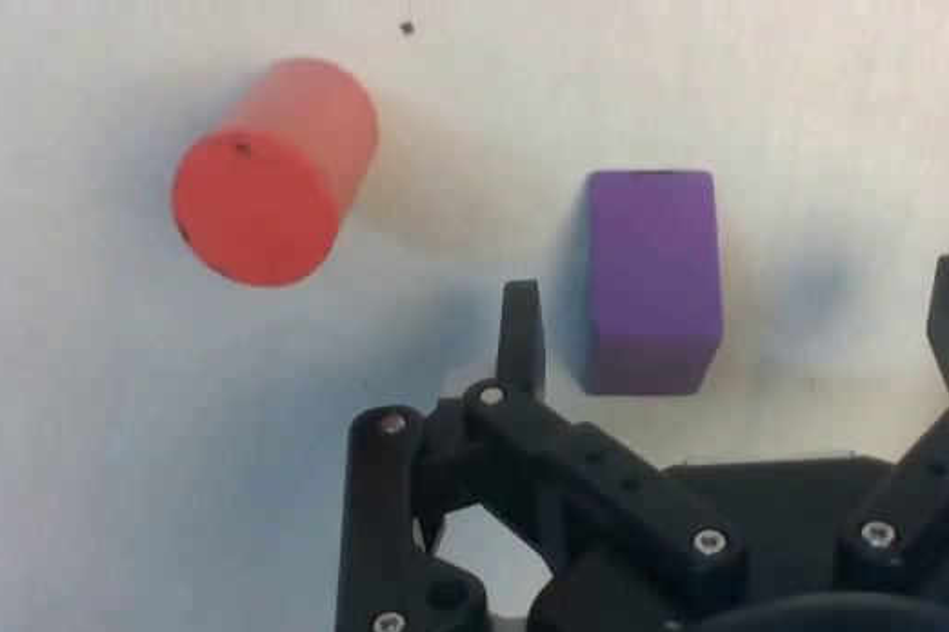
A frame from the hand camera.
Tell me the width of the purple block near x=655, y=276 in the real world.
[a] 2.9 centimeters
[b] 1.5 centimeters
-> a
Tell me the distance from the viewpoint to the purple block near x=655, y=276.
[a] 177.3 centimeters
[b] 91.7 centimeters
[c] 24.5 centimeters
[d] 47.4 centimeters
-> c
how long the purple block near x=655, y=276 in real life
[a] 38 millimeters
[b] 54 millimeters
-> b
